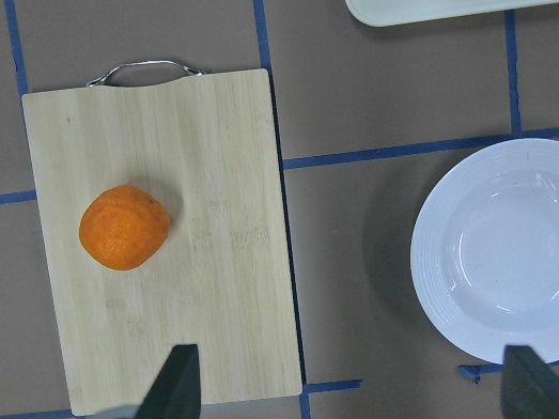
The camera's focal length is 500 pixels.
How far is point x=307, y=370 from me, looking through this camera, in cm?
Approximately 52.7 centimetres
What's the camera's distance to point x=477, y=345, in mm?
Approximately 488 millimetres
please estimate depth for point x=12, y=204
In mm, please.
Approximately 514 millimetres
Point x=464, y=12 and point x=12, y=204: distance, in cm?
Approximately 48.8 centimetres
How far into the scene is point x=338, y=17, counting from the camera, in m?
Approximately 0.476 metres
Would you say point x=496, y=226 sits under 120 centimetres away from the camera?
Yes
